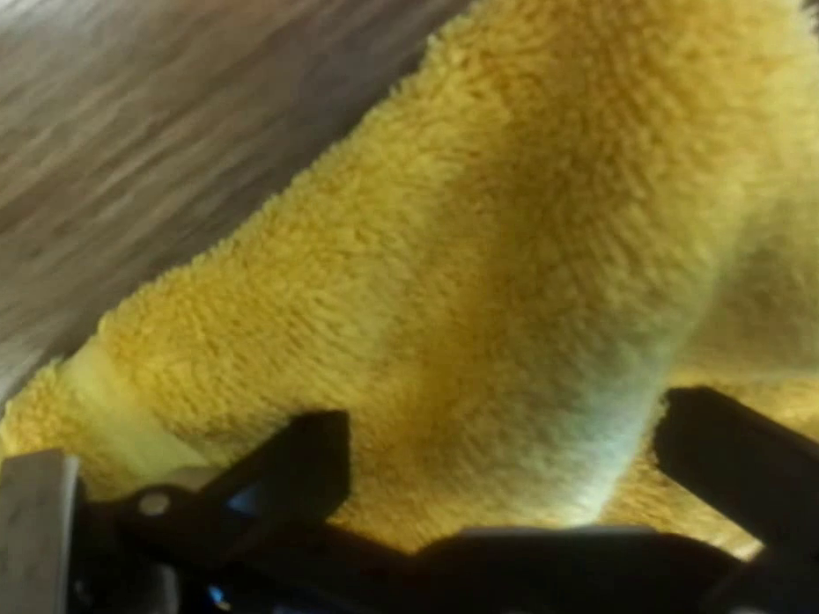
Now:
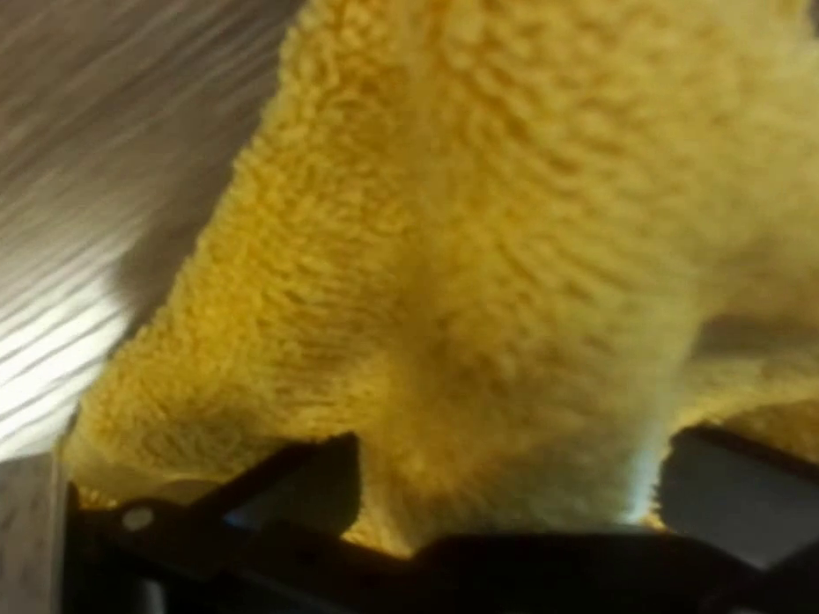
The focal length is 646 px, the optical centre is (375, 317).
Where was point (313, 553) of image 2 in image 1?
on the gripper
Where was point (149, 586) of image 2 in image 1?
on the gripper
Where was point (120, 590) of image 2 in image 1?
on the gripper
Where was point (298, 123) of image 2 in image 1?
moved
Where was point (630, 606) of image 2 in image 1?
on the gripper
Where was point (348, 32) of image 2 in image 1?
moved
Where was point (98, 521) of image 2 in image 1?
on the gripper
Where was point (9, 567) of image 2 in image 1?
on the gripper
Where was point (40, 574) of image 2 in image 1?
on the gripper
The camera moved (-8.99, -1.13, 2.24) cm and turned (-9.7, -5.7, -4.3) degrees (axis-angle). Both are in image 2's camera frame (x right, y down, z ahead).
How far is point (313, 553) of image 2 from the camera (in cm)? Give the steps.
Same point in image 1: it moves with the camera, so can't triangulate
Estimated depth ≈ 8.4 cm
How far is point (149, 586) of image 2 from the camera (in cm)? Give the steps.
Same point in image 1: it moves with the camera, so can't triangulate
Estimated depth ≈ 8.8 cm
